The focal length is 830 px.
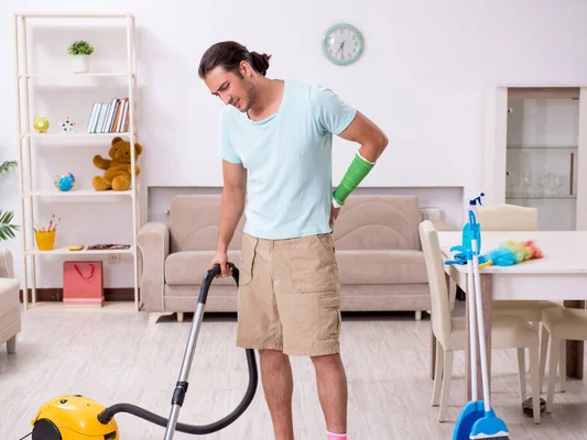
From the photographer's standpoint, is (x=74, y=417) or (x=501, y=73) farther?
(x=501, y=73)

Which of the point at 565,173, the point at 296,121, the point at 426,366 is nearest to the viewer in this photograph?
the point at 296,121

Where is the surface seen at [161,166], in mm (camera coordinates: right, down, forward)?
(-905, -366, 5719)

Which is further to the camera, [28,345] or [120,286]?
[120,286]

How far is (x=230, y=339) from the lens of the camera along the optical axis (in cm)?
471

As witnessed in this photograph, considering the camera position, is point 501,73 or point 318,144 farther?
point 501,73

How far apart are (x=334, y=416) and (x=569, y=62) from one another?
159 inches

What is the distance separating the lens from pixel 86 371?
4076 millimetres

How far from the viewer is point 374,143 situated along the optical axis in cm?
249

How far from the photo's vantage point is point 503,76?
5705mm

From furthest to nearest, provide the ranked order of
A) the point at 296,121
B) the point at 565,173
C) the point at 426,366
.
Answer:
1. the point at 565,173
2. the point at 426,366
3. the point at 296,121

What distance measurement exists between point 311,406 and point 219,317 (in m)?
1.86

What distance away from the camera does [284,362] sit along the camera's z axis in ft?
8.76

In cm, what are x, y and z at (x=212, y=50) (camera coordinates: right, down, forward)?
(-23, -49, 240)

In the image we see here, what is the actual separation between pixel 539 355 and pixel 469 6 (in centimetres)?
287

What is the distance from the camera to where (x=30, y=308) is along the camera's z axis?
5503 mm

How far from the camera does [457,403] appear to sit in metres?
3.57

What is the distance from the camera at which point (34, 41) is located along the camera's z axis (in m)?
5.61

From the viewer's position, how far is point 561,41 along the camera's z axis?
18.7ft

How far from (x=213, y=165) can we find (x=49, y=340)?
5.54 ft

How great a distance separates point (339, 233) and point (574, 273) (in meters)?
2.65

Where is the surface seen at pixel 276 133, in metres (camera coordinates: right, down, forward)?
(-0.05, -0.25, 2.44)

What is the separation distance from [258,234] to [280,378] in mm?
479
